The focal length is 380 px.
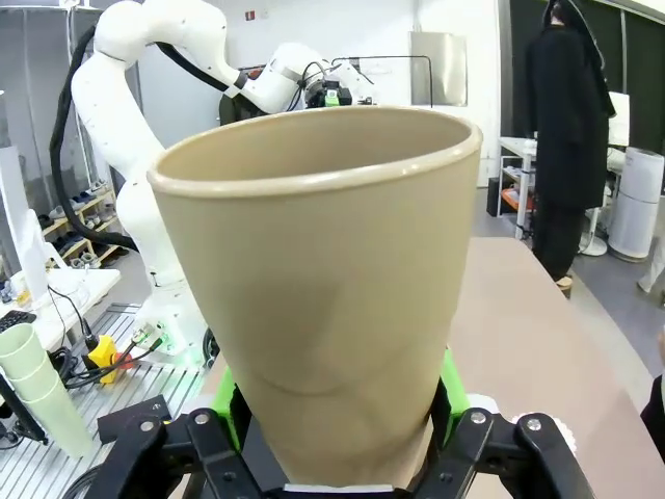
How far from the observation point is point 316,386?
0.082 metres

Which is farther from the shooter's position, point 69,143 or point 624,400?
point 69,143

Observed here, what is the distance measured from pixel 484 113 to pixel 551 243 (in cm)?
203.6

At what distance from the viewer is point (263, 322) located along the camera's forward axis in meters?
0.071

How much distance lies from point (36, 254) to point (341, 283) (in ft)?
3.372

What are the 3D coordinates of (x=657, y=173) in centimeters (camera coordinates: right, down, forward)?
(221.2, -59.6, 187.8)

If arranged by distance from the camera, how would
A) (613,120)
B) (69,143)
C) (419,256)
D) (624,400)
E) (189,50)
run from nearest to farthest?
(419,256) → (624,400) → (189,50) → (613,120) → (69,143)

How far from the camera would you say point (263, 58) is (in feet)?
11.335

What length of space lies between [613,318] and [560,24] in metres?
1.640

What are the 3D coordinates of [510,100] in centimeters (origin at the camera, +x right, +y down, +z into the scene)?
(175.1, -160.7, 330.3)

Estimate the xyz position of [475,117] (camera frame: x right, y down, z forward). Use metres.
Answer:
(1.399, -1.433, 3.470)

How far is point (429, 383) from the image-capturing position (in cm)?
9.6

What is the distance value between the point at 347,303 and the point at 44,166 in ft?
10.976

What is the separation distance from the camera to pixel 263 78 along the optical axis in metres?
0.772

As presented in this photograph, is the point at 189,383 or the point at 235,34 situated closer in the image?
the point at 189,383

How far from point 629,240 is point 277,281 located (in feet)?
10.093

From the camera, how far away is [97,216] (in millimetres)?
2811

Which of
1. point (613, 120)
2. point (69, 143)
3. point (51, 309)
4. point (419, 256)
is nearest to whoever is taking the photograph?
point (419, 256)

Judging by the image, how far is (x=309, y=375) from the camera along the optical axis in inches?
3.13

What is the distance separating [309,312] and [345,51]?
386.8cm

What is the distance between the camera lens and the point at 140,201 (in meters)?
0.564

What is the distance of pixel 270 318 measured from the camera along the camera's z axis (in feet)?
0.228

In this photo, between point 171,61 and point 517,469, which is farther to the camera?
point 171,61
